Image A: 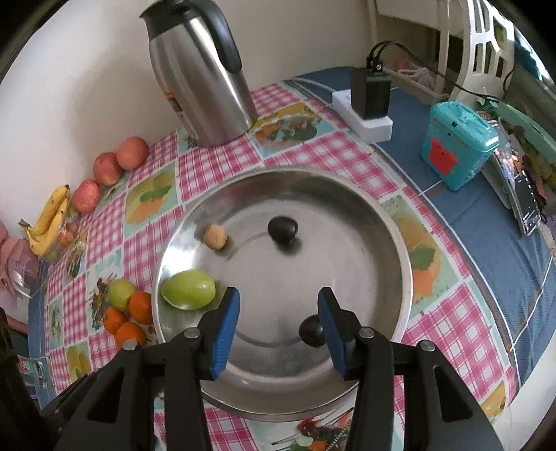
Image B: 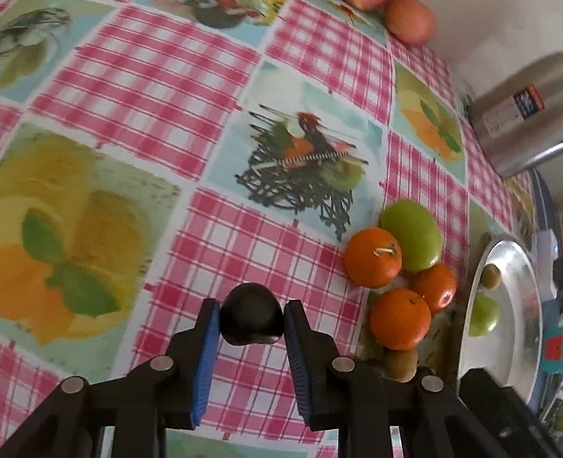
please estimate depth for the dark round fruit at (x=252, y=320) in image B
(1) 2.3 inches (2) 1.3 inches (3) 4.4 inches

3

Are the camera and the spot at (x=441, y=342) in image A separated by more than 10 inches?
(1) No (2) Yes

1

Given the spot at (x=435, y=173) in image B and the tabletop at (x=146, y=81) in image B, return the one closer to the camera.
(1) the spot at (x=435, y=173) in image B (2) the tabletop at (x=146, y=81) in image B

2

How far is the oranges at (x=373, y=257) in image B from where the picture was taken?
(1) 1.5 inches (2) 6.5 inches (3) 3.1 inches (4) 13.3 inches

2

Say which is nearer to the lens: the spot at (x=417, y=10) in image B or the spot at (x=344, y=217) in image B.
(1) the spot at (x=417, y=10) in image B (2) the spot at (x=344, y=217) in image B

2

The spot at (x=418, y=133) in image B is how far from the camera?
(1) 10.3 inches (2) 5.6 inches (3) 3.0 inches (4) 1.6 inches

1

